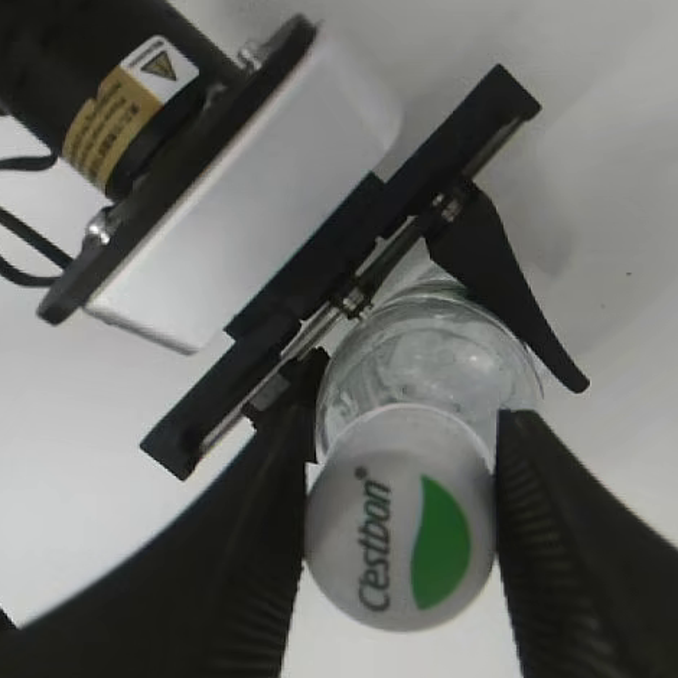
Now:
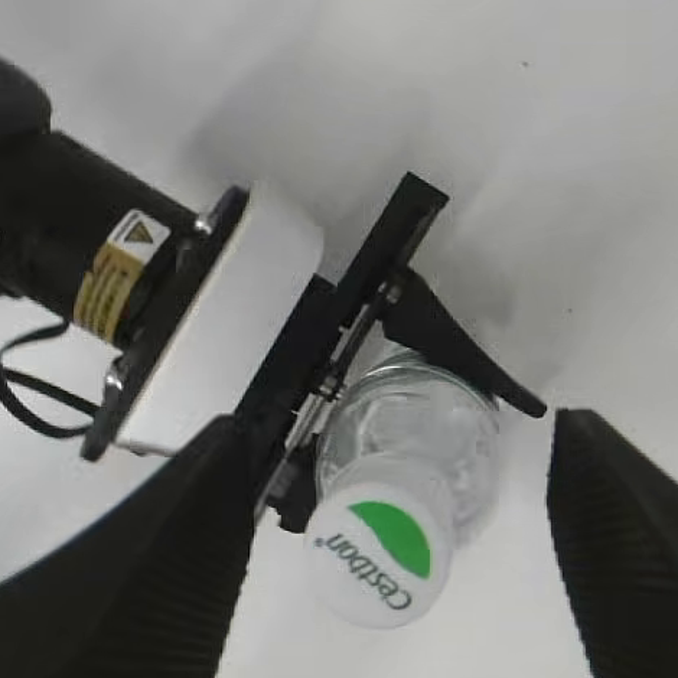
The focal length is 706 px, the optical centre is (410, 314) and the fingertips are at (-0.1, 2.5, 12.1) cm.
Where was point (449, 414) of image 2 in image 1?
[488, 366]
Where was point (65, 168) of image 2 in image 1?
out of view
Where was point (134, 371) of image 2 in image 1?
[126, 228]
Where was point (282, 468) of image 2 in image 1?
[270, 378]
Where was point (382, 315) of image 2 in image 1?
[432, 233]
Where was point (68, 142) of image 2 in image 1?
out of view
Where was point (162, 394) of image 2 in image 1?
[155, 264]
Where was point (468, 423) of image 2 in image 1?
[508, 381]
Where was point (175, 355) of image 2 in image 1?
[181, 221]
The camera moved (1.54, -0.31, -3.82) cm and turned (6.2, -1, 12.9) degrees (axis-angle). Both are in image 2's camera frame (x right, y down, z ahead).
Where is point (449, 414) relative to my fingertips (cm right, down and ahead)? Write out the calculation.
Match in image 1: (488, 366)
Lens distortion: small
With the camera's turn undone = (488, 366) rotated by (-6.2, 1, -12.9) degrees = (520, 423)
Disparity in x = 520 - 449 = 71 px
Pixels from centre = 520 - 410 = 110 px
Depth = (focal length · move right - pixels from centre · move ahead) / disparity = (706 · 1.54 - 110 · (-3.82)) / 71 = (1087.24 - (-420.2)) / 71 = 1507.44 / 71 = 21.2 cm
Right of the camera = (x - centre x) · depth / focal length = (449 - 410) · 21.2 / 706 = 1.2 cm
Down from the camera = (y - centre y) · depth / focal length = (414 - 314) · 21.2 / 706 = 3.0 cm
From the fingertips = (right, down, depth) - fingertips = (1.2, 3.0, 21.2) - (-0.1, 2.5, 12.1) = (1.3, 0.5, 9.1) cm
Would the fingertips close on that exact spot? no
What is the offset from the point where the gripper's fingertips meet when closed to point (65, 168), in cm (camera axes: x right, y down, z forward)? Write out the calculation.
Match in image 1: out of view, so can't triangulate
Depth ≈ 22.6 cm
Right of the camera ≈ -10.9 cm
Down from the camera ≈ -4.6 cm
From the fingertips = (right, down, depth) - fingertips = (-10.9, -4.6, 22.6) - (-0.1, 2.5, 12.1) = (-10.8, -7.1, 10.5) cm
Would the fingertips close on that exact spot? no
